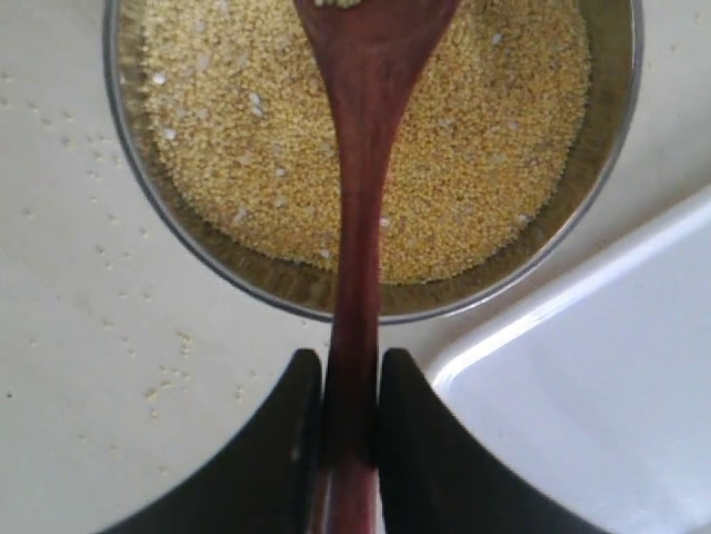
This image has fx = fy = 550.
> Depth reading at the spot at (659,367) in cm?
25 cm.
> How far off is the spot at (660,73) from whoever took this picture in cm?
22 cm.
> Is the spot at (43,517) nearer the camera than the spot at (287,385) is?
No.
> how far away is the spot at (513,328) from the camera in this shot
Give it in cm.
24 cm.
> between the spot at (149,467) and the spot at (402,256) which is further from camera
The spot at (149,467).
